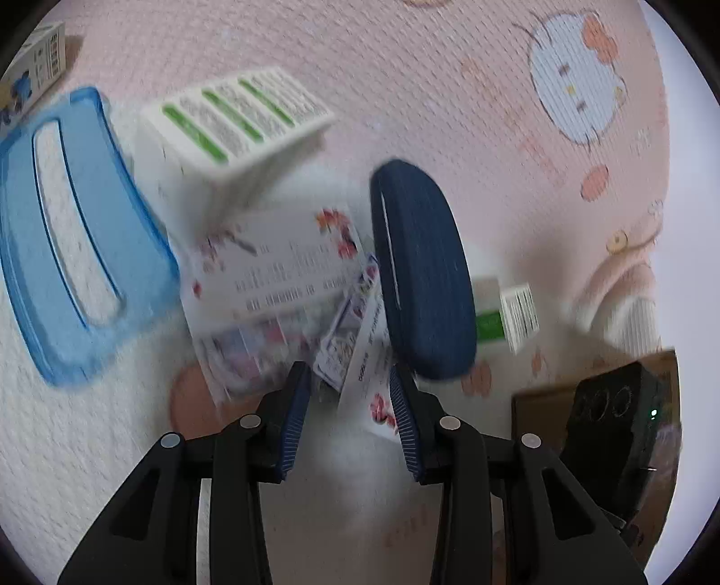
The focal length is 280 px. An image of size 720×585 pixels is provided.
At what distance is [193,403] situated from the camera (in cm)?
9.3

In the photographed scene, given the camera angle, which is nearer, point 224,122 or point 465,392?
point 224,122

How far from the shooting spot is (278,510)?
9.9cm

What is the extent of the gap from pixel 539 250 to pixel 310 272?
1.137 ft

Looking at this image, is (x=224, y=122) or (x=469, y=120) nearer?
(x=224, y=122)

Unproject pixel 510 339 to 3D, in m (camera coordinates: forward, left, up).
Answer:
(0.181, -0.117, -0.029)

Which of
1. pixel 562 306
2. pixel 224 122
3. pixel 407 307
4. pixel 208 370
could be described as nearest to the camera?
pixel 224 122

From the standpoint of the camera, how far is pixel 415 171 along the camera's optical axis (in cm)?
18.7

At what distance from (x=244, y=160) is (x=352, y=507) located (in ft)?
0.56

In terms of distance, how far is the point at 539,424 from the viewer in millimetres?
218

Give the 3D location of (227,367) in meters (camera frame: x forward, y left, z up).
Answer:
(0.107, 0.054, -0.029)

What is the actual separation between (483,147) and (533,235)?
0.550ft

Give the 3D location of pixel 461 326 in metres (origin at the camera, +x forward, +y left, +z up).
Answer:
(0.165, -0.068, -0.017)

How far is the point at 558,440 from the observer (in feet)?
0.63

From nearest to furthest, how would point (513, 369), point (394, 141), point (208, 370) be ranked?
1. point (208, 370)
2. point (394, 141)
3. point (513, 369)

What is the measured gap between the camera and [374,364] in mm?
152

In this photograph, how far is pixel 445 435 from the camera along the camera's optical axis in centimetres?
7.2

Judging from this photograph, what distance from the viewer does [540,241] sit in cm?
31.5

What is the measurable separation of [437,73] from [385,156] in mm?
79

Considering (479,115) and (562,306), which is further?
(562,306)

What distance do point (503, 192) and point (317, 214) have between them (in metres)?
0.21

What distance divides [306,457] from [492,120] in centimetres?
27.9

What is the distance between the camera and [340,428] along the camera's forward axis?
132 mm
